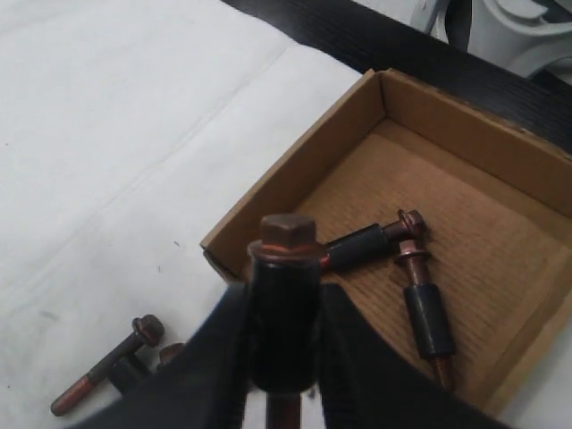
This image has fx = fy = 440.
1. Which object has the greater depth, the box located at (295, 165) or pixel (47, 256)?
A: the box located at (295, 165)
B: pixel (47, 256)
B
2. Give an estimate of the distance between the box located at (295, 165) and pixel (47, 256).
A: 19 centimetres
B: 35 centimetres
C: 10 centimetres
A
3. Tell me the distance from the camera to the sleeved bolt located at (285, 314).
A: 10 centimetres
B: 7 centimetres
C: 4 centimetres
A
